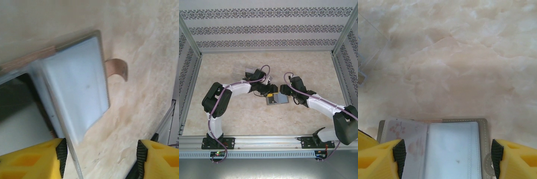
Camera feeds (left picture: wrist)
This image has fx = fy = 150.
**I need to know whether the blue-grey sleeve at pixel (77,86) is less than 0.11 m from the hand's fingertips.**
yes

